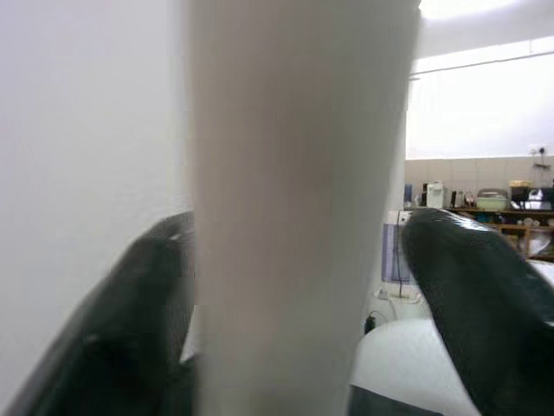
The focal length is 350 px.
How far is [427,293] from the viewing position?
8.2 cm

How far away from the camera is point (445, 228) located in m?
0.08

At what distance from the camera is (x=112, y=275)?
64 millimetres

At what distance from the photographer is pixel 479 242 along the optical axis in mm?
68

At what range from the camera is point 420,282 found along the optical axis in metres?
0.09

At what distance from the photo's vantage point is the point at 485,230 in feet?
0.23

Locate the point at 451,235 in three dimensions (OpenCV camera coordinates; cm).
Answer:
(3.6, 0.6, 7.4)

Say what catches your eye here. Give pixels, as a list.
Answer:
- white table leg [294, 156]

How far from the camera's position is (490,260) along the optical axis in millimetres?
65

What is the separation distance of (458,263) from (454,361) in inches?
0.80

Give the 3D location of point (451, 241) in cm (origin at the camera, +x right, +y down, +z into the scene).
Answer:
(3.6, 0.7, 7.4)

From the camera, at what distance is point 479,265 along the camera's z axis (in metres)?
0.07

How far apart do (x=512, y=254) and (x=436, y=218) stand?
0.059 ft
